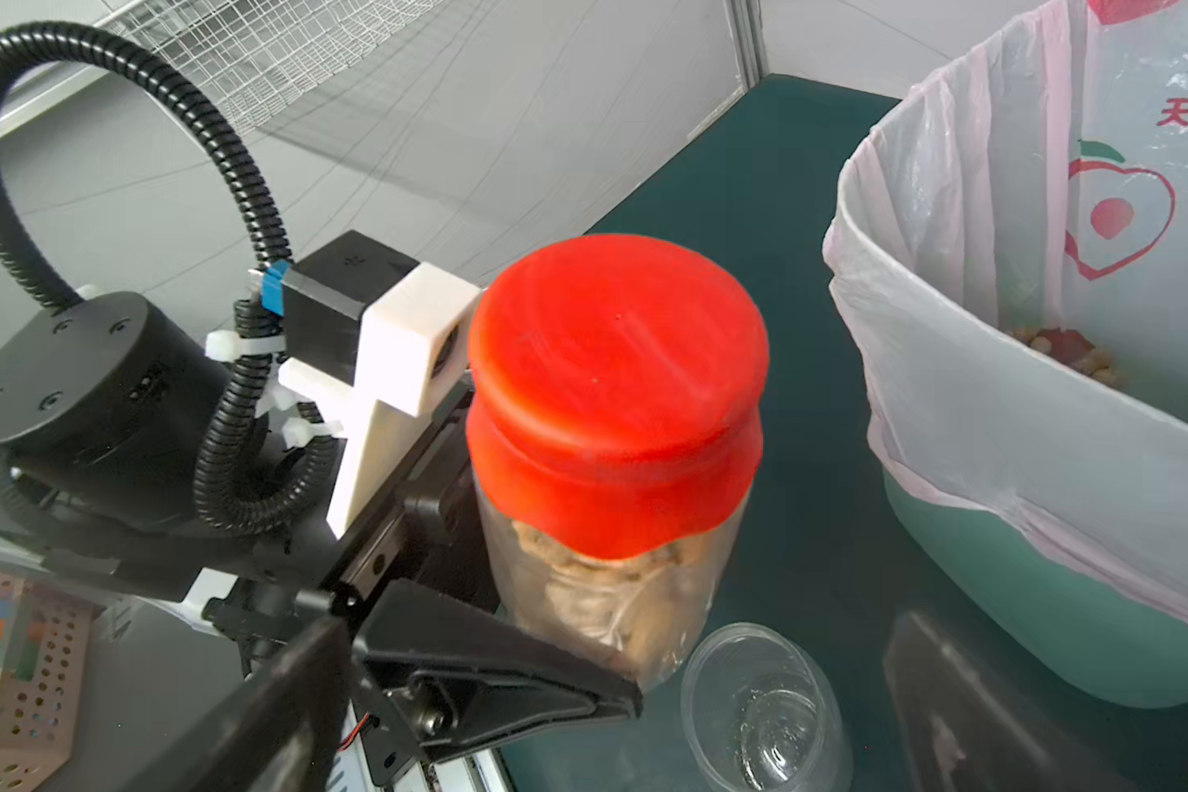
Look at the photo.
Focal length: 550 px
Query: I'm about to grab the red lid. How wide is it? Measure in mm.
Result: approximately 50 millimetres
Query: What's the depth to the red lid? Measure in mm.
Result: approximately 103 millimetres
